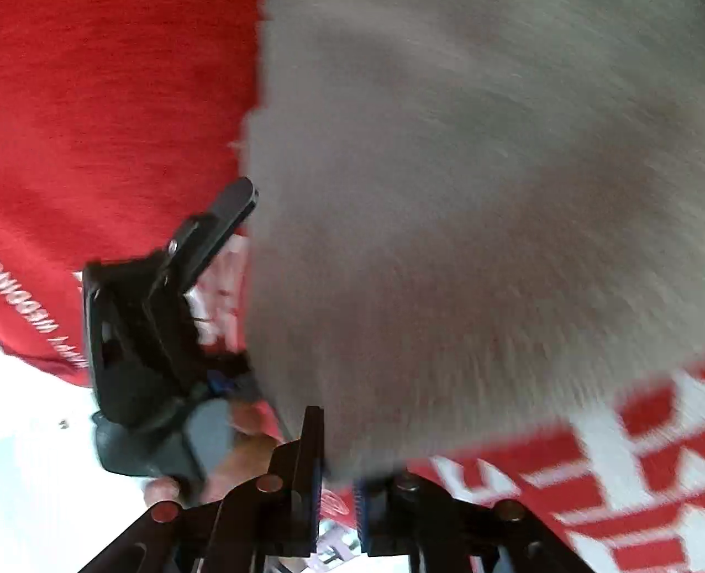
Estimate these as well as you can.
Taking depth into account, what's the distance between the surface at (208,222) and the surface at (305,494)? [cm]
~10.4 cm
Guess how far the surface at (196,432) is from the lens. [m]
~0.134 m
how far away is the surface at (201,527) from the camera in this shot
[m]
~0.057 m
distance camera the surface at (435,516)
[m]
~0.060 m
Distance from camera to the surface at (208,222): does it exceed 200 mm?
no
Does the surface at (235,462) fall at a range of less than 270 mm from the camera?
yes
